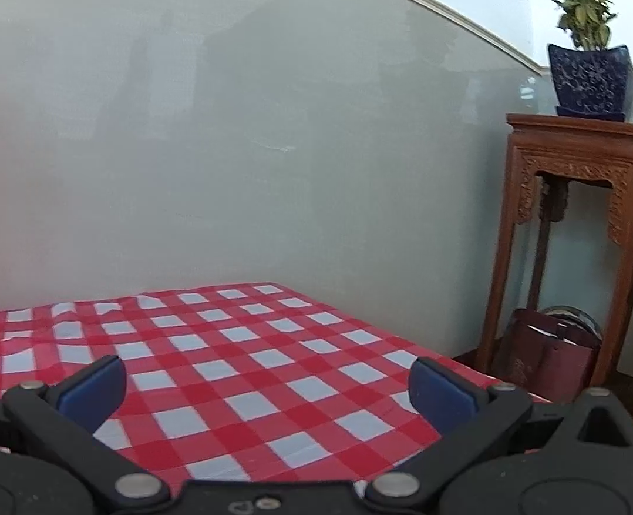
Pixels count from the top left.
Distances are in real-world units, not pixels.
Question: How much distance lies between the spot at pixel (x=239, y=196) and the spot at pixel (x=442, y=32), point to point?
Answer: 60.3 cm.

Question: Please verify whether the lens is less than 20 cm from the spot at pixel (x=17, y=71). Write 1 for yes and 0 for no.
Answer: 0

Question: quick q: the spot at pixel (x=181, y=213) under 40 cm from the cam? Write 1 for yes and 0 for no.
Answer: 0

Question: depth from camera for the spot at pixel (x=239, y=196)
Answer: 62.2 cm.

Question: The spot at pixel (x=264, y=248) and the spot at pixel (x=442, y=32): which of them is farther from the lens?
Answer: The spot at pixel (x=442, y=32).

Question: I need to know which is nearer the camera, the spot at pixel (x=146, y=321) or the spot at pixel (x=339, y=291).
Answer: The spot at pixel (x=146, y=321).

